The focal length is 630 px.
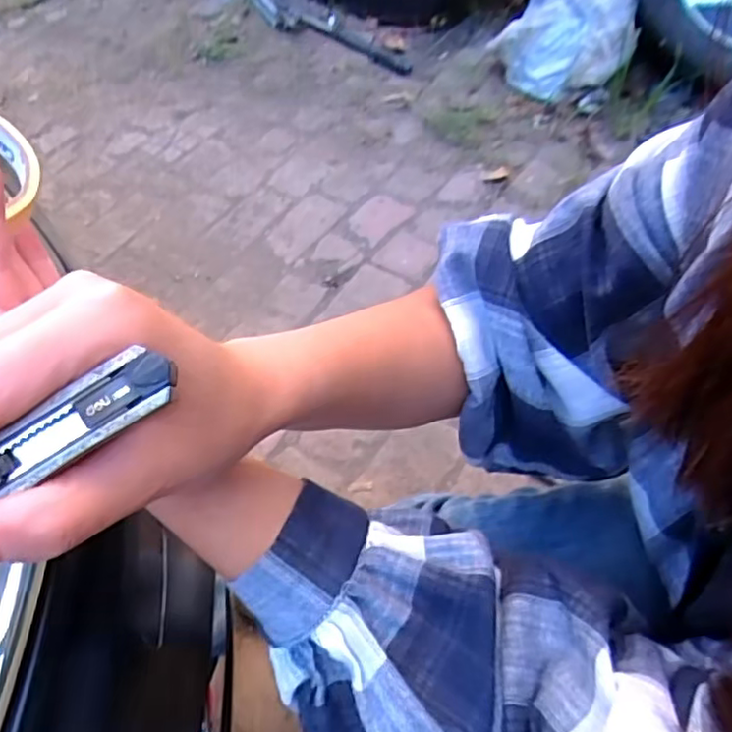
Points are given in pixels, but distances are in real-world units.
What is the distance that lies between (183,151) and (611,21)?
3.333 feet

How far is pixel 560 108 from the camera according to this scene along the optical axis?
141.7 cm

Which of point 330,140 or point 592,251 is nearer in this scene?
point 592,251

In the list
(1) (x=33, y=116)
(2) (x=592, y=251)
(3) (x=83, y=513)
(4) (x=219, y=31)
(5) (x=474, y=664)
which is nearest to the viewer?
(3) (x=83, y=513)

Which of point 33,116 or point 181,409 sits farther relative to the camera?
point 33,116

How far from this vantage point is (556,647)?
1.017 feet

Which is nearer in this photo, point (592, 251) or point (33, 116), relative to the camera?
point (592, 251)

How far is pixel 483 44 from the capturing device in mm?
1669

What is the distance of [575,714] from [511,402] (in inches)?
6.09

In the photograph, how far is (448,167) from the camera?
1.379 metres

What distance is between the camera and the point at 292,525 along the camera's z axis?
29.3 cm

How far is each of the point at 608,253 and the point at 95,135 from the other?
1.523 m

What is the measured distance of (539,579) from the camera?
0.322 meters

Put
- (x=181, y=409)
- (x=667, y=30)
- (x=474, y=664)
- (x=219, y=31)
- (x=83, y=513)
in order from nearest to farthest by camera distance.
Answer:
(x=83, y=513) < (x=181, y=409) < (x=474, y=664) < (x=667, y=30) < (x=219, y=31)

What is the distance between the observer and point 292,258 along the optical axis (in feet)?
4.089

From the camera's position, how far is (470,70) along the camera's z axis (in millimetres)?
1593

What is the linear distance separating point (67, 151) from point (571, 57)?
1.213m

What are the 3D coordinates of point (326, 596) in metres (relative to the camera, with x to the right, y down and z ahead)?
(-0.018, 0.103, 0.288)

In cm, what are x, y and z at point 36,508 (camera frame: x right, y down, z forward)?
(-8.7, 3.8, 16.6)

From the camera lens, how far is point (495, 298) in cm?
34.8

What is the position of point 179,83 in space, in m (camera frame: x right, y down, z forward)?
(-0.508, -0.770, 1.650)

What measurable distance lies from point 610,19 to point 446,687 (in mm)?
1491

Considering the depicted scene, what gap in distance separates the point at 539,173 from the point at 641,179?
1122 millimetres
